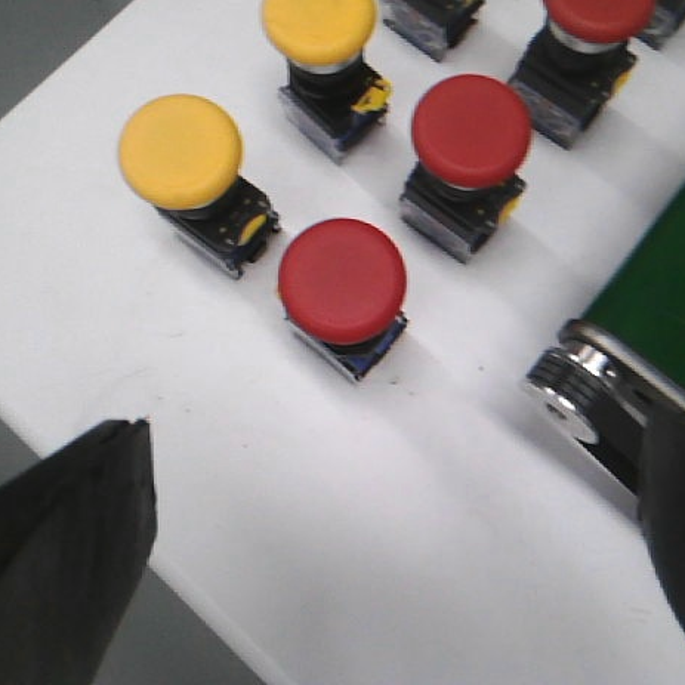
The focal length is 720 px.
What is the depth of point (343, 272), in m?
0.214
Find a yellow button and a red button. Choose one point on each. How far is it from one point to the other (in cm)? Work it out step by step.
Yellow button: pixel (179, 144), depth ≈ 22.4 cm
Red button: pixel (472, 122), depth ≈ 22.7 cm
Gap in the image plane ≈ 9.1 cm
Depth gap = 22.7 - 22.4 = 0.3 cm
Distance = sqrt(gap in the image plane^2 + depth gap^2) = sqrt(9.1^2 + 0.3^2) = 9.1 cm
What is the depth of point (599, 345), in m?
0.212
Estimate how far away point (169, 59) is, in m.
0.319
